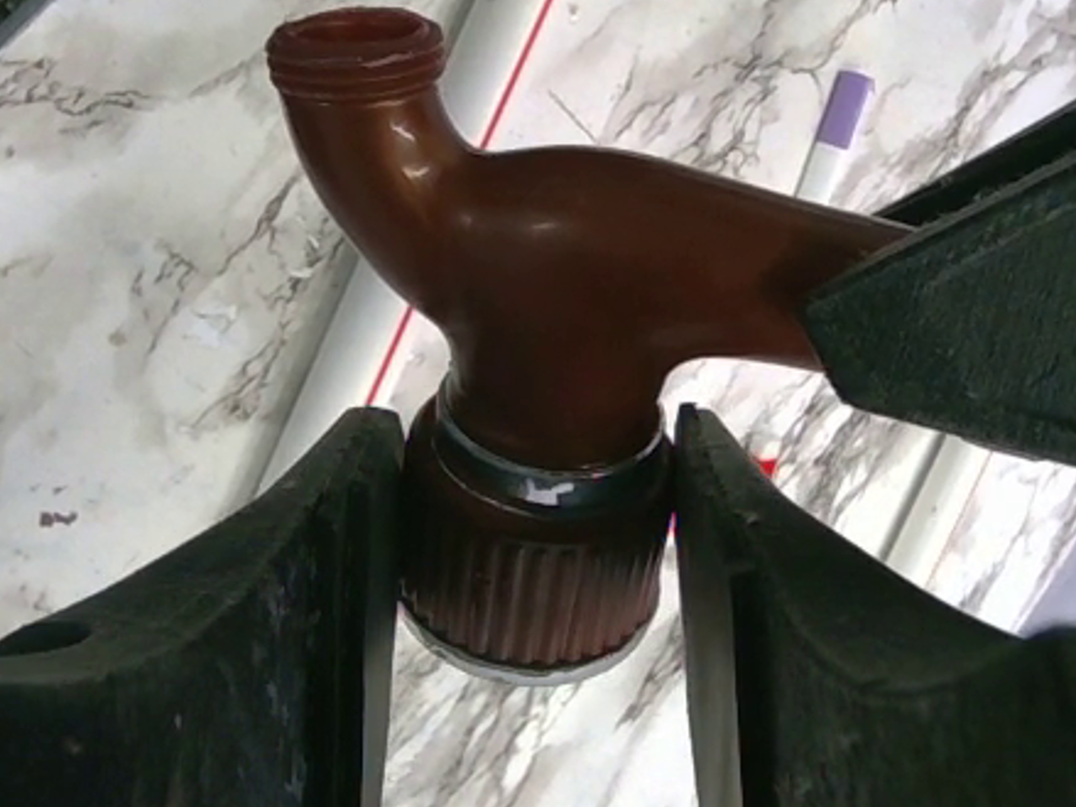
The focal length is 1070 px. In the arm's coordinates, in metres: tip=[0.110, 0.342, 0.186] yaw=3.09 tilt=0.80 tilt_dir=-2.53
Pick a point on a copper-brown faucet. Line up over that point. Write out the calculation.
Copper-brown faucet: pixel (599, 263)
Where the gripper would land: (139, 160)
Offset right in the image ≈ -0.009 m, ignoring height (the point only appears right of the landing spot because of the viewpoint)
Offset up in the image ≈ 0.035 m, ignoring height (the point only appears below the landing spot because of the viewpoint)
Image right, in the arm's axes = (cos(yaw), sin(yaw)) = (cos(3.09), sin(3.09)) = (-0.999, 0.052)
Image up, in the arm's axes = (-sin(yaw), cos(yaw)) = (-0.052, -0.999)
Move = offset right · image right + offset up · image up = -0.009 · (-0.999, 0.052) + 0.035 · (-0.052, -0.999) = (0.007, -0.035) m
Target = tip + move = (0.110, 0.342) + (0.007, -0.035) = (0.117, 0.307) m
Distance to move = √(0.007² + (-0.035)²) = 0.036 m
Already lined up (within 0.02 m)? 0.036 ≥ 0.02, so no
